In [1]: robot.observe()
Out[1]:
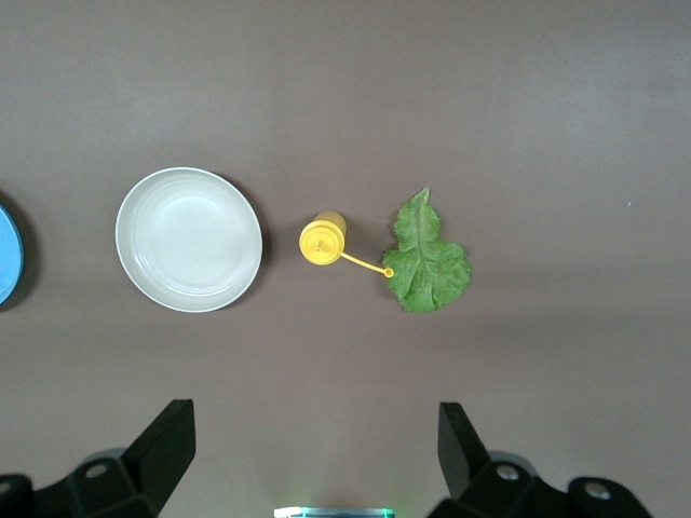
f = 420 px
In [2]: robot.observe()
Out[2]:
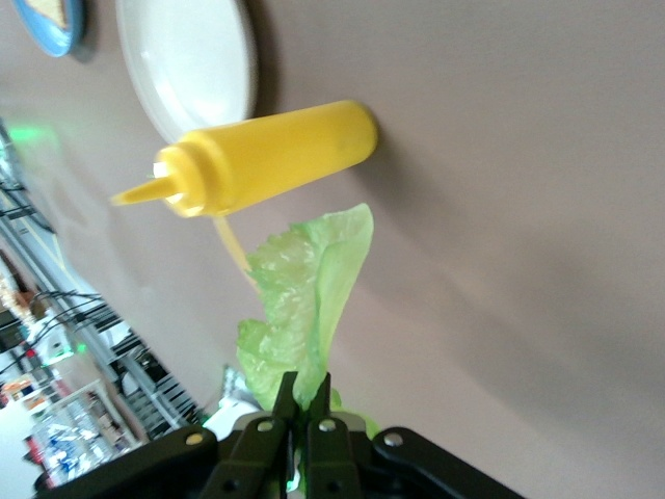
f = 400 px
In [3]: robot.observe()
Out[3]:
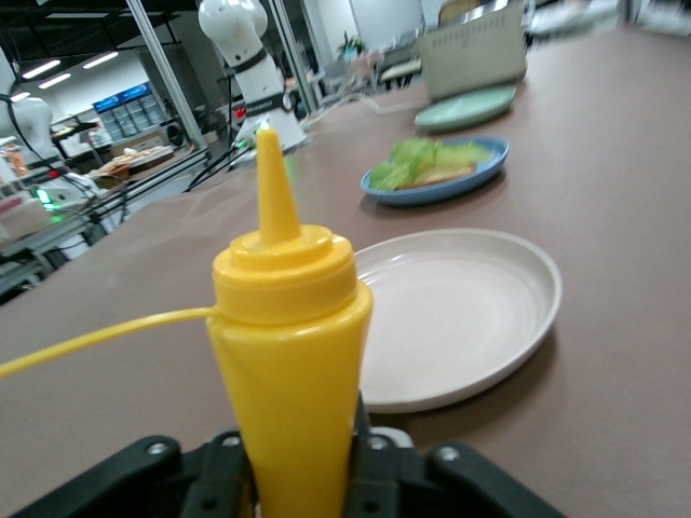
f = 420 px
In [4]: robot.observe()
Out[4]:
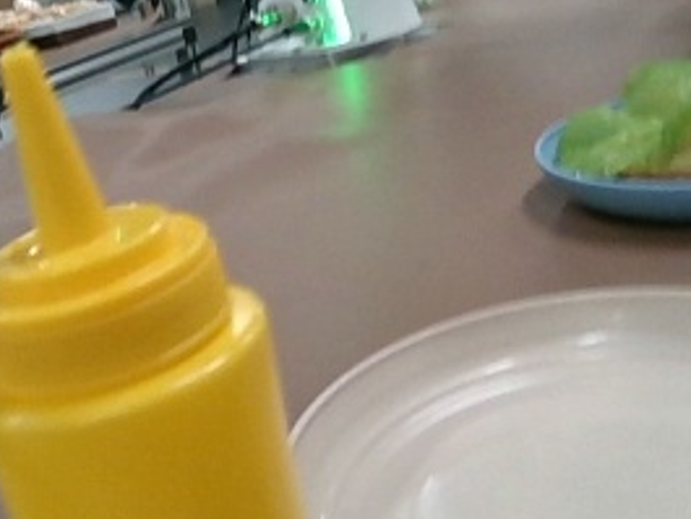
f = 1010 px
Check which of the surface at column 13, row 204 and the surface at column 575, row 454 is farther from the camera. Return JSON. {"value": "surface at column 13, row 204"}
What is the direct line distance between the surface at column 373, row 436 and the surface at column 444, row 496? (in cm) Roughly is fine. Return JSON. {"value_cm": 4}
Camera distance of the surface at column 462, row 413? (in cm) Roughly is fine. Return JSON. {"value_cm": 36}
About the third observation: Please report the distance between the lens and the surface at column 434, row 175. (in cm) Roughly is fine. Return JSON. {"value_cm": 53}
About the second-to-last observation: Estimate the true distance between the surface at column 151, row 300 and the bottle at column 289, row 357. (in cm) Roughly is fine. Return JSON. {"value_cm": 47}
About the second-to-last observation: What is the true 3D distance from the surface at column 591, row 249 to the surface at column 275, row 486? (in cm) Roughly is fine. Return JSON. {"value_cm": 31}
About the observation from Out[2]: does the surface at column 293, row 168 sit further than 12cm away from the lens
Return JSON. {"value": true}
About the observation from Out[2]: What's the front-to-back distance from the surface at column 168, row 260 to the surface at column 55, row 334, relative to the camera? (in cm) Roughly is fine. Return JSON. {"value_cm": 94}
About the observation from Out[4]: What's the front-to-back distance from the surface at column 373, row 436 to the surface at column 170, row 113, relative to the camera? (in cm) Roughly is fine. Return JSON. {"value_cm": 72}
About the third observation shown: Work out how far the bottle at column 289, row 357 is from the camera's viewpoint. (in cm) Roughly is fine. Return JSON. {"value_cm": 9}
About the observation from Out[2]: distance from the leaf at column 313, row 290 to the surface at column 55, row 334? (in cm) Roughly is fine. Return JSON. {"value_cm": 183}
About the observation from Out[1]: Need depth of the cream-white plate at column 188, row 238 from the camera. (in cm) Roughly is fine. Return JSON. {"value_cm": 58}
